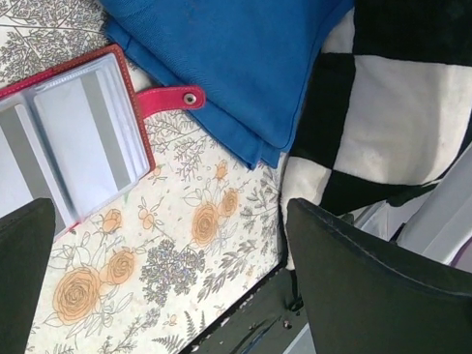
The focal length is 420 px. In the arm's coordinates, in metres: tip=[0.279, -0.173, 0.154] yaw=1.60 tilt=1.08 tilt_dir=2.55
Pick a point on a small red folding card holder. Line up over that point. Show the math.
Small red folding card holder: pixel (154, 101)
Going straight down, the gripper lands at: (4, 170)
Error right in the picture: about 0.123 m
Error up in the picture: about 0.043 m
Picture right, in the arm's axes = (cos(yaw), sin(yaw)) = (cos(1.60), sin(1.60)) = (-0.029, 1.000)
Picture up, in the arm's axes = (-sin(yaw), cos(yaw)) = (-1.000, -0.029)
Move = error right * picture right + error up * picture up = 0.123 * (-0.029, 1.000) + 0.043 * (-1.000, -0.029) = (-0.047, 0.122) m
Goal = tip + move = (0.279, -0.173) + (-0.047, 0.122) = (0.232, -0.051) m
Distance to move = sqrt((-0.047)^2 + 0.122^2) = 0.131 m
Lined up to begin with (within 0.02 m)? 0.131 >= 0.02, so no
